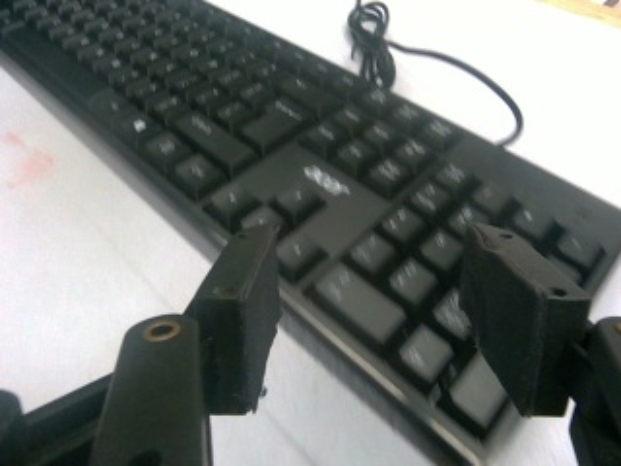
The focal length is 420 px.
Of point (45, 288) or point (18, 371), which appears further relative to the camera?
point (45, 288)

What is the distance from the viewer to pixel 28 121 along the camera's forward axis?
0.813ft

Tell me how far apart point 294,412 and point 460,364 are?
57mm

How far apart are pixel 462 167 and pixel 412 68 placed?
0.124 m

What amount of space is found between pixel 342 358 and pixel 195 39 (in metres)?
0.218

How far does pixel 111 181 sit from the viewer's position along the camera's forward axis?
215 millimetres

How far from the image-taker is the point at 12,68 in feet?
0.929

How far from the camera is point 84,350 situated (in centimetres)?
15.8

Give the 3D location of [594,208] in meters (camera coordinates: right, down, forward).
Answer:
(0.121, -0.010, 0.172)

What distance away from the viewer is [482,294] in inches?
3.55

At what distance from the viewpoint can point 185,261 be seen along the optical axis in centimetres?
18.3

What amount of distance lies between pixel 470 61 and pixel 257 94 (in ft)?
0.530

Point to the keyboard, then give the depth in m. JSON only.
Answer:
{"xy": [311, 146], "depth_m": 0.201}

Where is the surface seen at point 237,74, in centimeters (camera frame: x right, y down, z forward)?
(-4.0, -8.8, 23.6)

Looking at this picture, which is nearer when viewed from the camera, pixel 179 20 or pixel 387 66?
pixel 387 66

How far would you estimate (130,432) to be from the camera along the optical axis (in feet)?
0.166

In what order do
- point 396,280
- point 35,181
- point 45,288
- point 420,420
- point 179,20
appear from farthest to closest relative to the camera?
point 179,20 > point 35,181 > point 45,288 > point 396,280 > point 420,420

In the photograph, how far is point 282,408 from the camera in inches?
5.62
